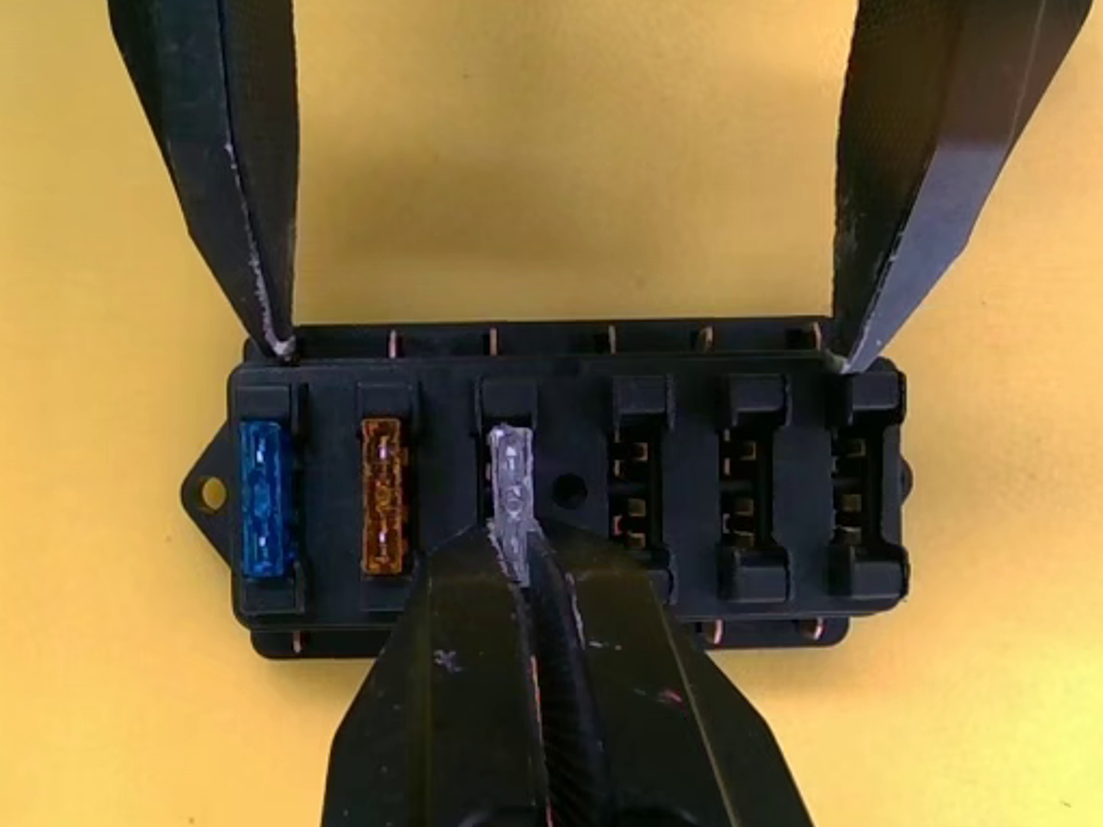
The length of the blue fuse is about 2.0 cm.
